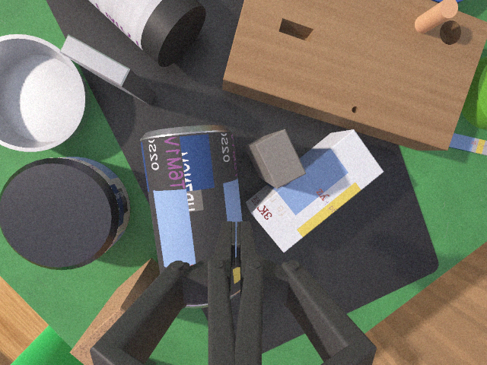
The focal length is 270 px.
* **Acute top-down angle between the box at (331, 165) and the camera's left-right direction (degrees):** 39
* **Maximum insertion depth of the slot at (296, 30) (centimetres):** 1.6
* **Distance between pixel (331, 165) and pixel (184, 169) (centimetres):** 10.7
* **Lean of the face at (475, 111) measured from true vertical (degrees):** 0
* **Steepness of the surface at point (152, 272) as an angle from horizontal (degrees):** 90
